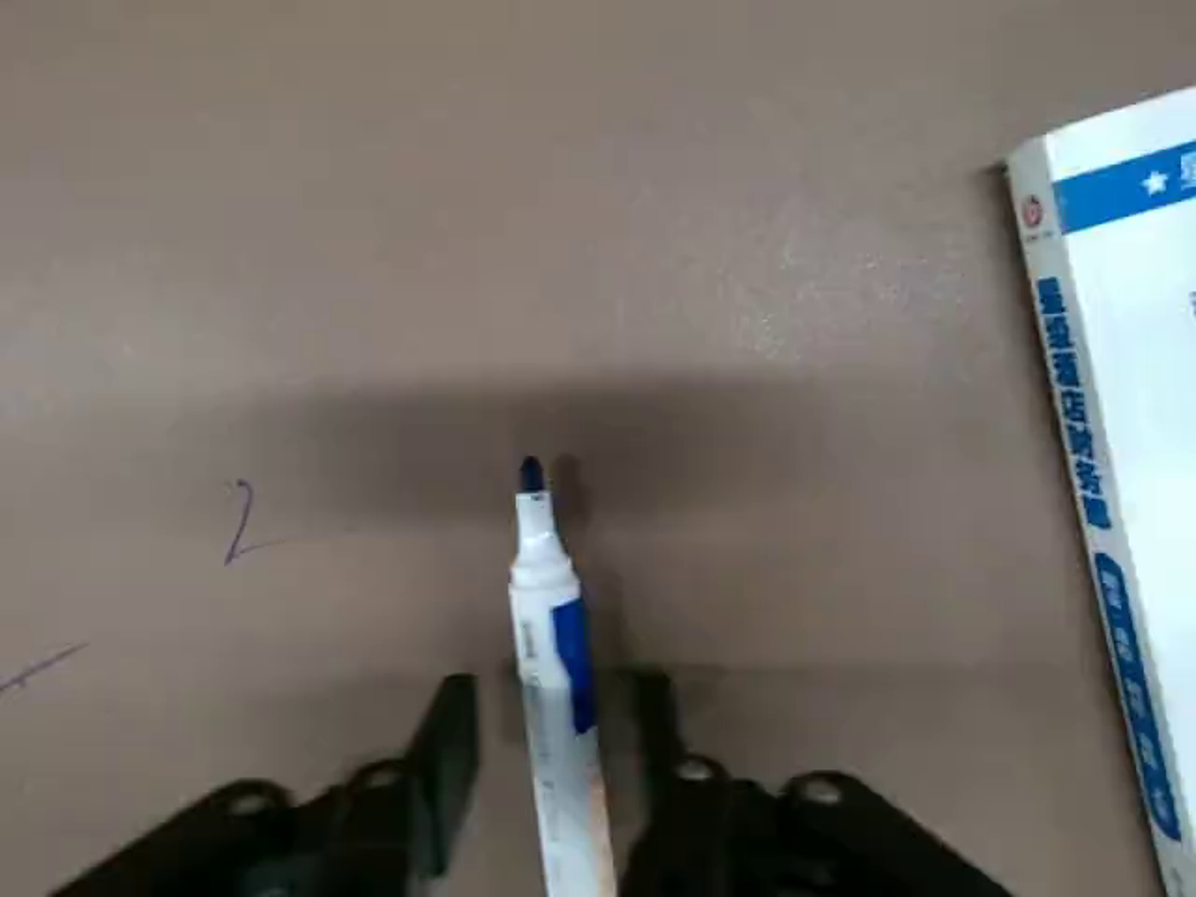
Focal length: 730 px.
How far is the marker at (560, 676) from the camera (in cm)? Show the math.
True span ≈ 1.5 cm
Opposite edges: (519, 681), (592, 674)
Apparent span = sqrt((592 - 519)^2 + (681 - 674)^2) = 73 px
Depth = focal length * true span / apparent span = 730 * 1.5 / 73 = 15.0 cm
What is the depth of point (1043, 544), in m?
0.14
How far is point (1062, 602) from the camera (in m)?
0.15
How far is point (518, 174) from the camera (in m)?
0.15
